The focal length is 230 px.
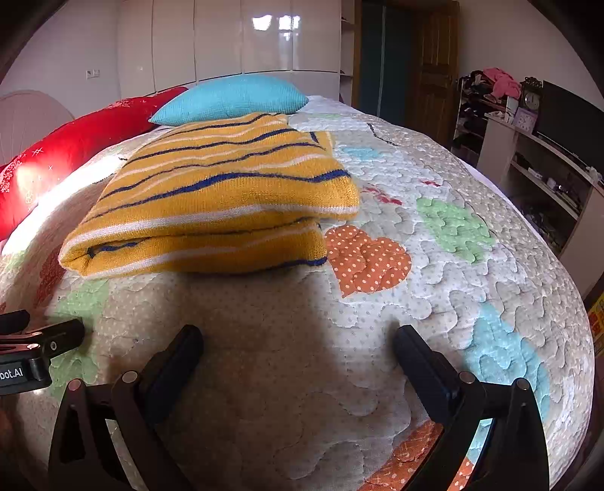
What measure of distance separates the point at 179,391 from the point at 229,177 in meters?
0.106

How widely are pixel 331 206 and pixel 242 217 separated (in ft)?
0.154

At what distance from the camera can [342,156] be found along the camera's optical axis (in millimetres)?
275

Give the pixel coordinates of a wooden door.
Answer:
(434, 68)

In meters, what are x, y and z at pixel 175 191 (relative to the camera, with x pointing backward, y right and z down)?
(-0.116, -0.071, -0.039)

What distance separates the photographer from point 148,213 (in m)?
0.109

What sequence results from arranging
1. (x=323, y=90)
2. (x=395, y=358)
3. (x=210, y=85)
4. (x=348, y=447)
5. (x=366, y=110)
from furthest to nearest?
(x=366, y=110)
(x=323, y=90)
(x=210, y=85)
(x=395, y=358)
(x=348, y=447)

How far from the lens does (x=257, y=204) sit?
0.382 ft

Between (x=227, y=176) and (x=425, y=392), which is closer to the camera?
(x=425, y=392)

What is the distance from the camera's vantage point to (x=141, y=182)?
138mm

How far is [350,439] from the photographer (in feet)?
0.225

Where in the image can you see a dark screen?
[570, 120]

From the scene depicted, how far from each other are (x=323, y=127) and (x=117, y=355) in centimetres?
45.0

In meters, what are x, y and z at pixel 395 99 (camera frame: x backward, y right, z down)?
(-2.398, 1.324, -2.178)

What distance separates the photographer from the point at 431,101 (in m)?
1.844

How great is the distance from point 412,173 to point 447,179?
5.0cm

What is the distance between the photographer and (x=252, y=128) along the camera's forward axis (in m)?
0.184

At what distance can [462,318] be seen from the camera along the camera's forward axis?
104 millimetres

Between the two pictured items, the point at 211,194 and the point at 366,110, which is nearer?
the point at 211,194
